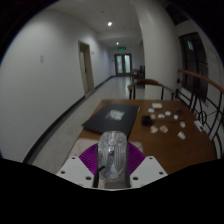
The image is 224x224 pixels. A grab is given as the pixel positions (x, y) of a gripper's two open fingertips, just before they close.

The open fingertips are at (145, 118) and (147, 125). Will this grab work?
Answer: Yes

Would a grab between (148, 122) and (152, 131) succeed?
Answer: No

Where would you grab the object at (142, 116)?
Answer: [[139, 120], [153, 121]]

